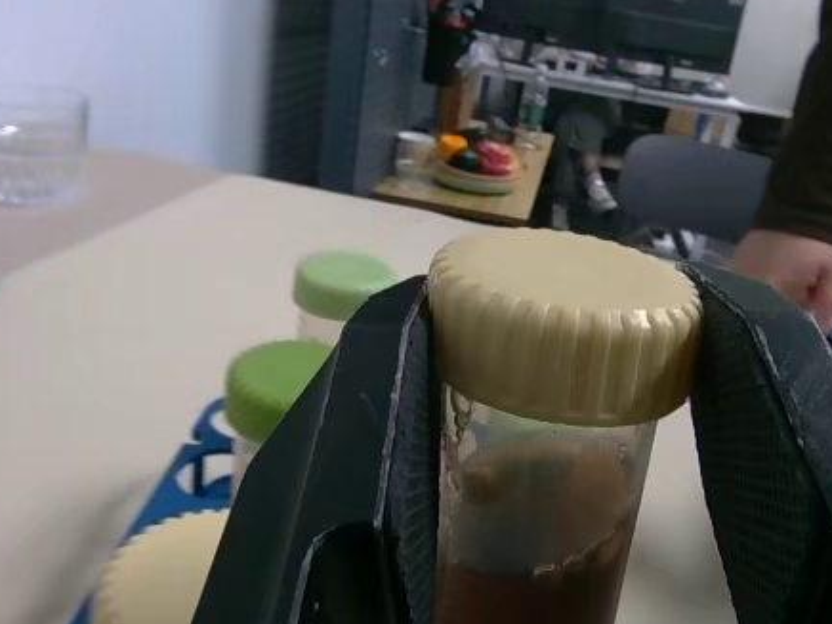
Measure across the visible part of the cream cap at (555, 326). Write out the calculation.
Real span ~ 2.9 cm
Edge pixels: (431, 309), (696, 347)
Span in pixels = sqrt((696 - 431)**2 + (347 - 309)**2) = 268 px
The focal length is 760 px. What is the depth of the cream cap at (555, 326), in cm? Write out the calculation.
Distance from the camera = focal length * real span / span in pixels = 760 * 2.9 / 268 = 8.2 cm
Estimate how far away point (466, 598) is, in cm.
8.9
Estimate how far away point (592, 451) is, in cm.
8.1
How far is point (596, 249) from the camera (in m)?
0.101
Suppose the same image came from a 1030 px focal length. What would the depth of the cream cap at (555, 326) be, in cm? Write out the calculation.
Distance from the camera = focal length * real span / span in pixels = 1030 * 2.9 / 268 = 11.1 cm
